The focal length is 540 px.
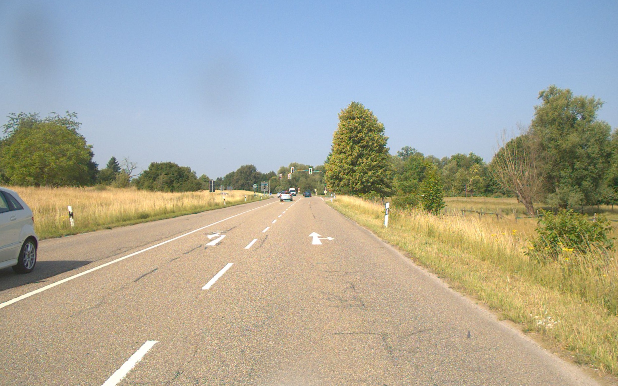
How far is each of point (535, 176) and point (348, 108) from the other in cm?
2734

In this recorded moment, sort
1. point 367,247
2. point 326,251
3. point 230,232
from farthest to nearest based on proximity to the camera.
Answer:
point 230,232, point 367,247, point 326,251

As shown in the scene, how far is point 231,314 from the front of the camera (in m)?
6.71

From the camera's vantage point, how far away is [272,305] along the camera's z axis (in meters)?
7.17

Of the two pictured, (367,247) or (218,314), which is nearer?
(218,314)

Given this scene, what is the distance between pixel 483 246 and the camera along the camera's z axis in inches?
533

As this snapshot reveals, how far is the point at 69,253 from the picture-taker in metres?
13.4

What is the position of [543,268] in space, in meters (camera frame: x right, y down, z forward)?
(4.34, 1.33, 9.91)

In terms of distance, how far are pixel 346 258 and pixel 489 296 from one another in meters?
4.94

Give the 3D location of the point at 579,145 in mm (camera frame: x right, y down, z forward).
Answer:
(37320, -6285, 73976)

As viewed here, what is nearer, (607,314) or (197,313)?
(197,313)

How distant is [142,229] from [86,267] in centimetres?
1189

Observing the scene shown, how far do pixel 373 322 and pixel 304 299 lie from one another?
152 cm

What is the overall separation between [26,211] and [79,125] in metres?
74.7

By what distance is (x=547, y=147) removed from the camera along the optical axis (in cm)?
7418

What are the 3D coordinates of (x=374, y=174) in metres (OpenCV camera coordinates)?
(9.21, -2.43, 75.25)

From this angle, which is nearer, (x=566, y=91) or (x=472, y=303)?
(x=472, y=303)

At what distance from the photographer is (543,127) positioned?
7456 centimetres

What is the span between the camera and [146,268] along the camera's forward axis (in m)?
10.8

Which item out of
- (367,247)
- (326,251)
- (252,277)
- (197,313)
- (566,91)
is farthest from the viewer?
(566,91)

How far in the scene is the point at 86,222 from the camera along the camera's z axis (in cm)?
2549

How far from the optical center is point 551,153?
237 ft

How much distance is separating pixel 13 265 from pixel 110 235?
1003cm
